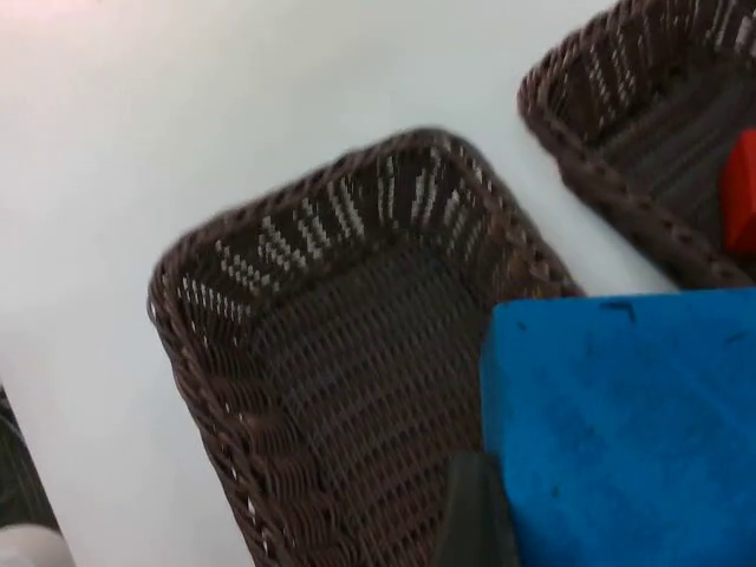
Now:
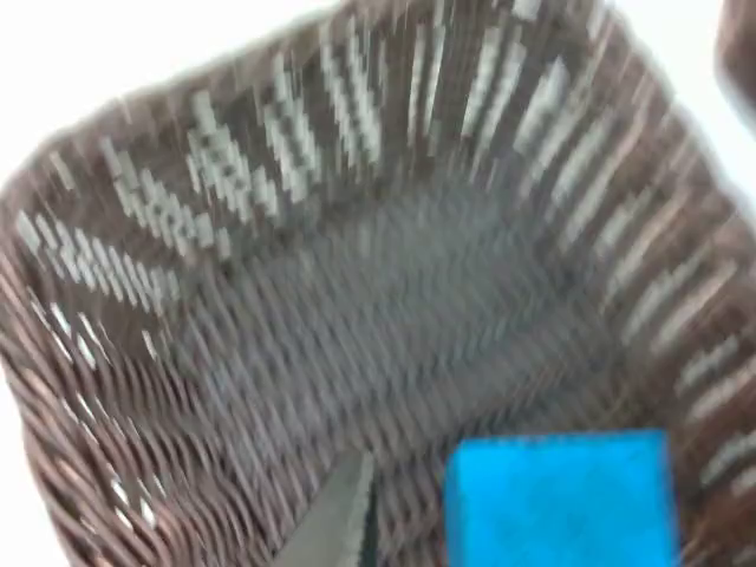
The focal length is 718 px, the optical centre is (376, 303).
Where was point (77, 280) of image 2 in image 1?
[201, 310]
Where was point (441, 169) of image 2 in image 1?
[403, 239]
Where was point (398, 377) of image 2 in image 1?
[382, 358]
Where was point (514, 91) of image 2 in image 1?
[438, 194]
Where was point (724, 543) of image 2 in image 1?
hidden
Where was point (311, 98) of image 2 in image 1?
[325, 206]
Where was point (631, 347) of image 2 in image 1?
hidden
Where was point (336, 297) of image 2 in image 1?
[345, 315]
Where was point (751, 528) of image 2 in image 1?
hidden
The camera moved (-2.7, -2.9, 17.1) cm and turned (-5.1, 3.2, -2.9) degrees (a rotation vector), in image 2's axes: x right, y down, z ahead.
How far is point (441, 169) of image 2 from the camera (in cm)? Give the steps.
Same point in image 1: (403, 239)
Lens distortion: small
Corrected for the turn = (403, 239) rotated by (5.1, -3.2, 2.9) degrees = (368, 174)
Parallax in x = 368 - 441 = -73 px
Pixels from centre = 368 - 376 = -8 px
Depth = (focal length * move right - pixels from centre * move ahead) / parallax = (718 * (-2.7) - (-8) * 17.1) / (-73) = (-1938.6 - (-136.8)) / (-73) = -1801.8 / (-73) = 24.7 cm
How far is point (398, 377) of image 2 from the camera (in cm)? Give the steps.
Same point in image 1: (382, 358)
Lens distortion: small
Corrected for the turn = (382, 358) rotated by (5.1, -3.2, 2.9) degrees = (341, 293)
Parallax in y = 293 - 377 = -84 px
Pixels from centre = 293 - 303 = -10 px
Depth = (focal length * move down - pixels from centre * move ahead) / parallax = (718 * (-2.9) - (-10) * 17.1) / (-84) = (-2082.2 - (-171)) / (-84) = -1911.2 / (-84) = 22.8 cm
